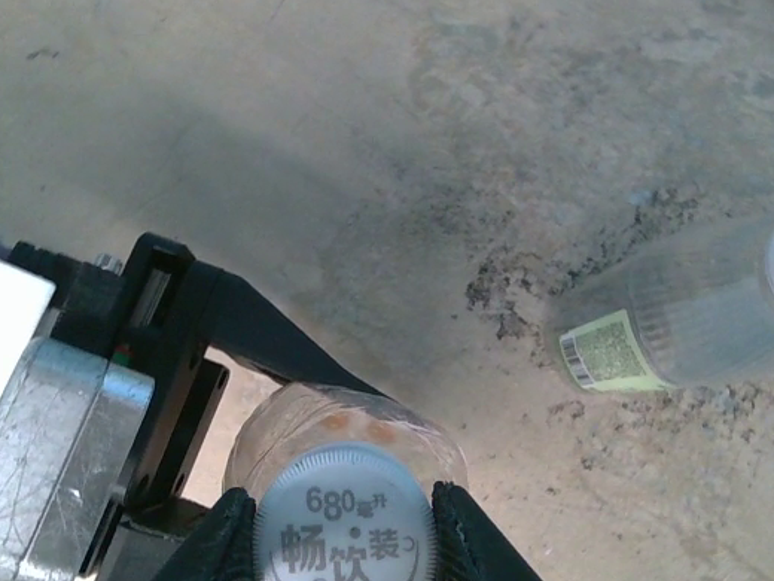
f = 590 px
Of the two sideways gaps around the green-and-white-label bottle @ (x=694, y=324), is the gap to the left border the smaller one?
No
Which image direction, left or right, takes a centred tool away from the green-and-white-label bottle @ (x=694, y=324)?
Left
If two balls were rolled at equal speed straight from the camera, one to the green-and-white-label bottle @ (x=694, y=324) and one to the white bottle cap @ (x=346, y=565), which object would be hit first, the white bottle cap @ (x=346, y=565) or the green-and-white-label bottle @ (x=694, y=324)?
The white bottle cap
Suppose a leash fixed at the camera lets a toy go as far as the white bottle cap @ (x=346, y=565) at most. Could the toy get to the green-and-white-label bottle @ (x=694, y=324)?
No
